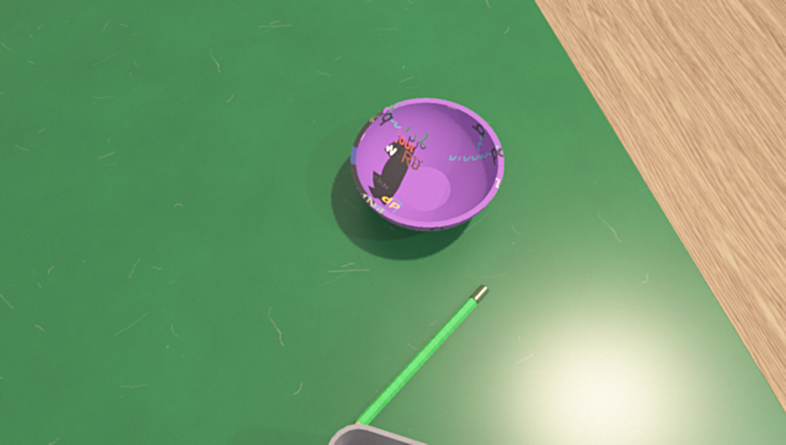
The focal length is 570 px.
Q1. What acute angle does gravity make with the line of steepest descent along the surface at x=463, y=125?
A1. 24°.

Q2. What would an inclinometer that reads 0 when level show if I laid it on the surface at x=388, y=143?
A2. 51°.

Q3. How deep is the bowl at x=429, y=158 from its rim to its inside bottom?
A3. 4.2 centimeters.

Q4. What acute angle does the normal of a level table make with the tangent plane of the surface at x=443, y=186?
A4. 90°.

